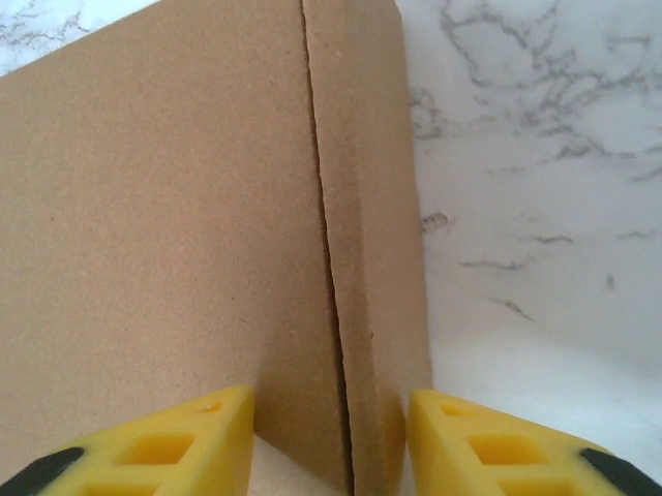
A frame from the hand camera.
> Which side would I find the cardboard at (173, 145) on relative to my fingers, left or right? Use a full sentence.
From the hand's current position, the cardboard at (173, 145) is to the left.
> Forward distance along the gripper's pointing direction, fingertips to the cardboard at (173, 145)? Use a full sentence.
Measured along the approach axis, the fingertips are short of the cardboard at (173, 145) by 3.7 centimetres.
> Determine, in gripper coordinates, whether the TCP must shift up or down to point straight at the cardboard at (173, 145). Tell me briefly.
Go up.
